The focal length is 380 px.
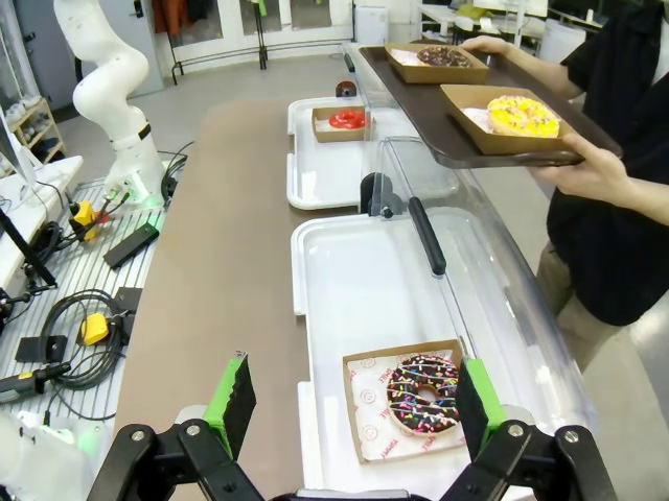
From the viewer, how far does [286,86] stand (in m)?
3.244

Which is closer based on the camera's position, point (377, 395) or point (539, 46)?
point (377, 395)

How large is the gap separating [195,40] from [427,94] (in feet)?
14.017

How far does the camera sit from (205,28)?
357.0cm

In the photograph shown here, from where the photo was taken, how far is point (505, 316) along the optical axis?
19.06 inches

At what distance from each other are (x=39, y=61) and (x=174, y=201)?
4.901 metres

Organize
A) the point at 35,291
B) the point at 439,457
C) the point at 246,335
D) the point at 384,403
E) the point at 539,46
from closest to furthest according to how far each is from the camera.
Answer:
the point at 439,457 < the point at 384,403 < the point at 246,335 < the point at 35,291 < the point at 539,46

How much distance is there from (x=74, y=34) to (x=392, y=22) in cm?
386.4

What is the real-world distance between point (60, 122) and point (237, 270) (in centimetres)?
481.1

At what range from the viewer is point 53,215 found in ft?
3.053

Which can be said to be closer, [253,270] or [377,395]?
[377,395]

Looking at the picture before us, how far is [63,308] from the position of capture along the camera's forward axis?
68.4cm

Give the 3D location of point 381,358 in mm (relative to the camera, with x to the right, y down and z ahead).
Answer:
(55, 119, 437)

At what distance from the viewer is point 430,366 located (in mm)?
403

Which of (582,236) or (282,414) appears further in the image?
(582,236)

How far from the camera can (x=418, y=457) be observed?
368mm

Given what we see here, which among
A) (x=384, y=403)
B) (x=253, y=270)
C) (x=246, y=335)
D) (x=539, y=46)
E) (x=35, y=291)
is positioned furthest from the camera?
(x=539, y=46)

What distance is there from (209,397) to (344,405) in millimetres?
168

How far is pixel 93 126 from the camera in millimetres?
3334

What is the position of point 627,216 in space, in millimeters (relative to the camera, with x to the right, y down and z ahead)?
(450, -65, 457)

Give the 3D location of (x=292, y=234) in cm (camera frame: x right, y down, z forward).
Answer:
(-7.1, -4.0, 62.8)

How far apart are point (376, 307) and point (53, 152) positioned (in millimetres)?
3668

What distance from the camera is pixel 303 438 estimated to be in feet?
1.223
